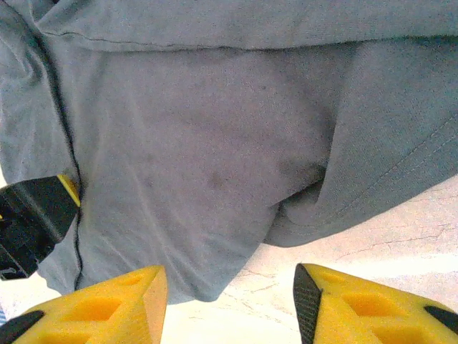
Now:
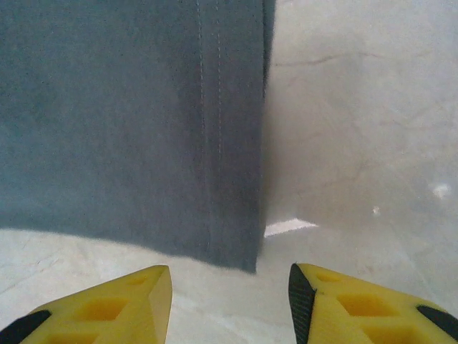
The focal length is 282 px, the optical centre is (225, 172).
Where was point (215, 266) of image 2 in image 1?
hidden
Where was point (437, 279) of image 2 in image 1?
out of view
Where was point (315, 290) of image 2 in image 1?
on the gripper
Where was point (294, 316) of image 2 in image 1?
on the gripper
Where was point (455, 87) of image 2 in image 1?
out of view
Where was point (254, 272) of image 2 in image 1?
hidden
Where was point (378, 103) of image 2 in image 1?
out of view
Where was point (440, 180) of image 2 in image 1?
out of view
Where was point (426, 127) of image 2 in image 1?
out of view
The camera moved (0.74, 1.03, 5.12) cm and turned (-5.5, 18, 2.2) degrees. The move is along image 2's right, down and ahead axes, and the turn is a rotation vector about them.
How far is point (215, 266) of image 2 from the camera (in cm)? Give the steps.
In image 1: hidden, so can't triangulate
Depth: about 13.2 cm
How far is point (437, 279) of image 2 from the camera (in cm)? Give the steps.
In image 1: out of view, so can't triangulate
Depth: about 10.5 cm
